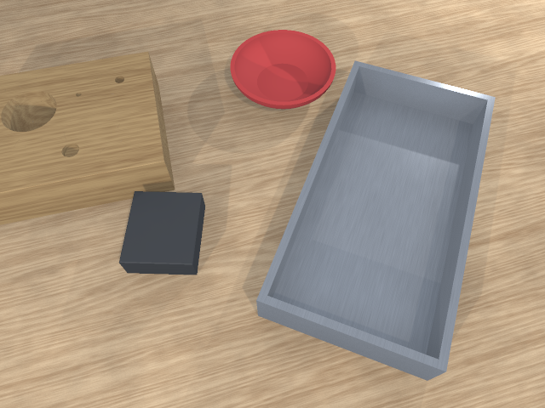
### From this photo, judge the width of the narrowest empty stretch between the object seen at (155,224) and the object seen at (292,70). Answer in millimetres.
126

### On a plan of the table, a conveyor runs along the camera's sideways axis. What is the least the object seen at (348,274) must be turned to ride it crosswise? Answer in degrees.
21

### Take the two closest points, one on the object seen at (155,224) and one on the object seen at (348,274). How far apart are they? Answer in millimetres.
67

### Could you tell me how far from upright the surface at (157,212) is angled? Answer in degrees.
90

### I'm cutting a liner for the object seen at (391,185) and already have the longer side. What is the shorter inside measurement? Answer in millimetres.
137

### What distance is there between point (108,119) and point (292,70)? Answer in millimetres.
225

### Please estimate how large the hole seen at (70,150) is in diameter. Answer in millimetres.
16

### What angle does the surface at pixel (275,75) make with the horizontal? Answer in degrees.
0

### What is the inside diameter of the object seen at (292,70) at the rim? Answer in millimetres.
110

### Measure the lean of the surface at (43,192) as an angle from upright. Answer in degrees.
0

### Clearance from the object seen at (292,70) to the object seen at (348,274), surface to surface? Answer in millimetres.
16

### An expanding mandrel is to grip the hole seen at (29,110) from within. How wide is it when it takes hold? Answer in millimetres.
54

